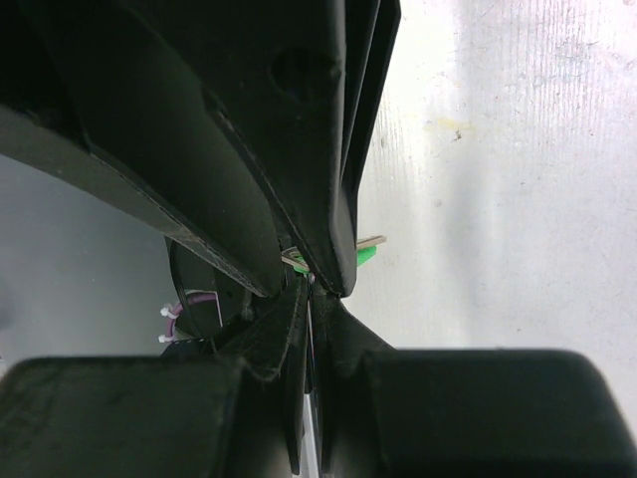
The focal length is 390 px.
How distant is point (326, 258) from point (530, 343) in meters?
0.23

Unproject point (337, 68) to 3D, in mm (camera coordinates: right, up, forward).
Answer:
(3, 20, 47)

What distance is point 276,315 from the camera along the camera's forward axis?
10.4 cm

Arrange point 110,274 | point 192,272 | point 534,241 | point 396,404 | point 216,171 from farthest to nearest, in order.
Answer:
point 110,274 → point 192,272 → point 534,241 → point 216,171 → point 396,404

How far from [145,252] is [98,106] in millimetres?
363

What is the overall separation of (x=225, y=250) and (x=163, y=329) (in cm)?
35.7

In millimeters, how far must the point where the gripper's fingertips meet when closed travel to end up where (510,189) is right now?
167

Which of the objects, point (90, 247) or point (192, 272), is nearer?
point (192, 272)

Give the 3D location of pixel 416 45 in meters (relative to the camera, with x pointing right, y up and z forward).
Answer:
(0.064, 0.123, 0.250)

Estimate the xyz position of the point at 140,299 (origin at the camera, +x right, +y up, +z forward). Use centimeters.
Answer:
(-18.7, -6.6, 41.7)

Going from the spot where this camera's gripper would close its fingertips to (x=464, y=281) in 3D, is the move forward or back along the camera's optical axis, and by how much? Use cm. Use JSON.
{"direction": "forward", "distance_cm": 12.4}

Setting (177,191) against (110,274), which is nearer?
(177,191)

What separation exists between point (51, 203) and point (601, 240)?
0.52 m

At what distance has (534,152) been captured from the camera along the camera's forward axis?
23.7cm

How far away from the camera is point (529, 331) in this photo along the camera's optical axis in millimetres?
264

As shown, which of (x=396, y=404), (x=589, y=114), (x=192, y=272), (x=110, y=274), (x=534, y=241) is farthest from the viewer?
(x=110, y=274)

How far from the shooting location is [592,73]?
0.22 m

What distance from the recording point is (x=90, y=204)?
41.3cm

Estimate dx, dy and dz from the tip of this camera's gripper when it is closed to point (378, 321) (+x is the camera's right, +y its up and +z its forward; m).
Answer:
(0.052, -0.047, 0.159)

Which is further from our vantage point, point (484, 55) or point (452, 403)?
point (484, 55)

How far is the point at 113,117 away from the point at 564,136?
24.7 cm

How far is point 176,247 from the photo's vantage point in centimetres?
37.1

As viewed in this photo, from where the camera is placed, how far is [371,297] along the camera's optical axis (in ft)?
1.00

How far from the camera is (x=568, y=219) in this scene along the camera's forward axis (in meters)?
0.24

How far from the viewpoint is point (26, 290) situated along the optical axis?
1.652 feet

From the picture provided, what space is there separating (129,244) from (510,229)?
35.1 centimetres

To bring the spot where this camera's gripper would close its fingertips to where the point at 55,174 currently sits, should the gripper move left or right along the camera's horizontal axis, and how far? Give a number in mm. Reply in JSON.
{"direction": "left", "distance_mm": 44}
